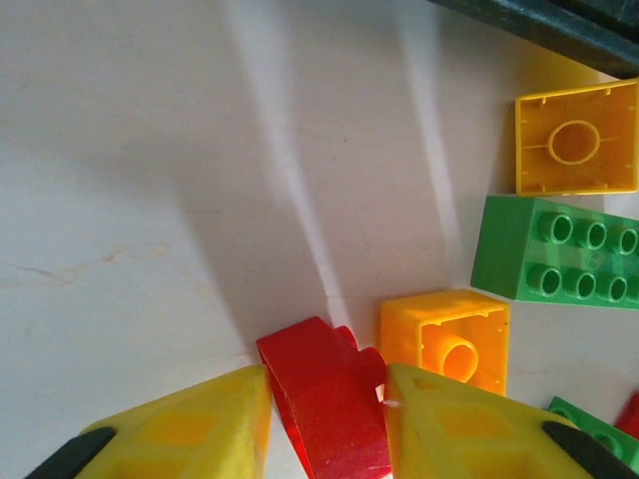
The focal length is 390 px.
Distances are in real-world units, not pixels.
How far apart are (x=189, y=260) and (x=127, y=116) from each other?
0.120ft

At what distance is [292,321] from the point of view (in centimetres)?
11.1

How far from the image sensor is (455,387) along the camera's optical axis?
77 mm

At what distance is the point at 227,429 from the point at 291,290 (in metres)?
0.050

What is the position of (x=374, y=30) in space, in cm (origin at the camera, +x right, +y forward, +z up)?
(1.5, 10.9, 5.8)

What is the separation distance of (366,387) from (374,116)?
0.073 m

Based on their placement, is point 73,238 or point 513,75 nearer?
point 73,238

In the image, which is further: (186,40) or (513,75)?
(513,75)

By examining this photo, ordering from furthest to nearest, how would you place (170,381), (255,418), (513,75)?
1. (513,75)
2. (170,381)
3. (255,418)

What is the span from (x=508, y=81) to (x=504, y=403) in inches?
4.12

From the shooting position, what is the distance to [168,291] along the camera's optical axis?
9.8 cm

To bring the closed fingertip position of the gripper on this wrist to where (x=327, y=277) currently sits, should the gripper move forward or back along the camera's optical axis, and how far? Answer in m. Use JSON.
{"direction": "forward", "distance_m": 0.020}

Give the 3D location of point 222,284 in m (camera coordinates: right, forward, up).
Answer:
(-0.026, 0.103, -0.012)

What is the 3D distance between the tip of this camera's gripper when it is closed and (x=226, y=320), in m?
0.031

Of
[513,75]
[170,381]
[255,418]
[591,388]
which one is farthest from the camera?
[591,388]

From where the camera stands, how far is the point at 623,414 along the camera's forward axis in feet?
0.581

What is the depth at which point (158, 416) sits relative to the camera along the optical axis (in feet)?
0.224

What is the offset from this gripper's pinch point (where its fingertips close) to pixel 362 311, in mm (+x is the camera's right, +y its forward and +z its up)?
(11, 26, 13)

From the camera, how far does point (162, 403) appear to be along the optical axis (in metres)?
0.072

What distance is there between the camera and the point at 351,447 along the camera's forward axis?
0.281 ft

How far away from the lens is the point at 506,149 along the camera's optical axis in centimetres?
13.2

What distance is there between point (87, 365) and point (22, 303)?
20 millimetres

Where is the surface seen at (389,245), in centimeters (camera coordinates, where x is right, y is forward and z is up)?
(2.1, 12.0, -0.2)

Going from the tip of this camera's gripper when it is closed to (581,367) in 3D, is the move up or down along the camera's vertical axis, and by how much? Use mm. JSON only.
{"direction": "down", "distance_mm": 19}

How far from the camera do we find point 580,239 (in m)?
0.119

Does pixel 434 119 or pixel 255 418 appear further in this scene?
pixel 434 119
